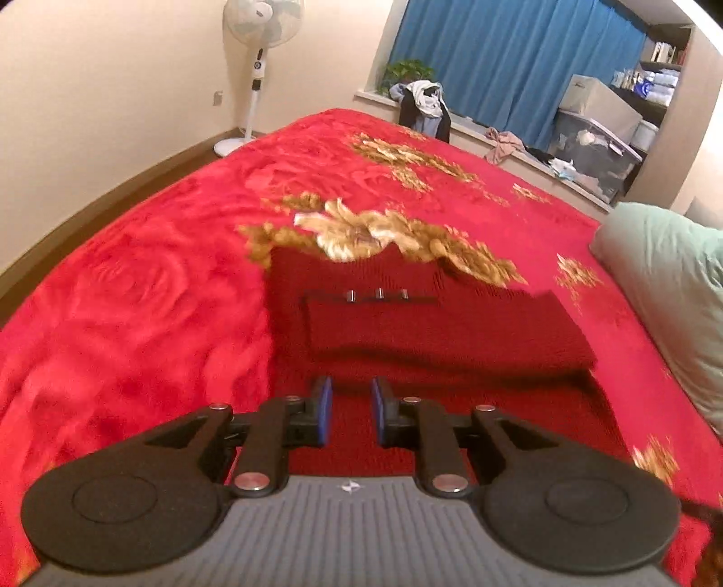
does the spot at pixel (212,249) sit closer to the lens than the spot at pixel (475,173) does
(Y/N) Y
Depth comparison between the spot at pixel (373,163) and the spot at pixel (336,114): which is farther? the spot at pixel (336,114)
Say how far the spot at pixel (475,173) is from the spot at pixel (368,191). roughly 65.8cm
